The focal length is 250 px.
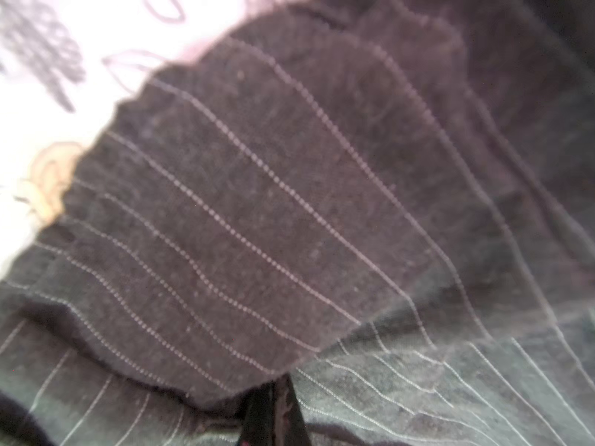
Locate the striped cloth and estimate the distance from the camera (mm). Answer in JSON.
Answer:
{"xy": [275, 192], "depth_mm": 55}

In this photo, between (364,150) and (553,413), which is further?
(553,413)

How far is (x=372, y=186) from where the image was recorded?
0.056 metres

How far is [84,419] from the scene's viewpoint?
0.060 m

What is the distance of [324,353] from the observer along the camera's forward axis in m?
0.084

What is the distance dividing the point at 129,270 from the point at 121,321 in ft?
0.048

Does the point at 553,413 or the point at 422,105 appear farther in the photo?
the point at 553,413

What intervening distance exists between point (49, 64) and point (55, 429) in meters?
0.082

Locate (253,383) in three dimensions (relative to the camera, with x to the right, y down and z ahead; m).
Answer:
(-0.013, 0.043, 0.069)

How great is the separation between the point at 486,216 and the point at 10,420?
0.129 meters

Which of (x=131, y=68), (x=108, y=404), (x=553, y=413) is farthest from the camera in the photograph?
(x=553, y=413)

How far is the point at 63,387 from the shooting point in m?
0.059

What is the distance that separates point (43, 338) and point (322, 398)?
0.091 metres

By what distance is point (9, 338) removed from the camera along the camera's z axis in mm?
56

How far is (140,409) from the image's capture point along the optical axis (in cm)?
6.5

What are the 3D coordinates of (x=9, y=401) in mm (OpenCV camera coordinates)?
(-75, 43, 56)

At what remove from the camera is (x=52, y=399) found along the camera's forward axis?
58mm

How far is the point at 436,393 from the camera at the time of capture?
0.095m
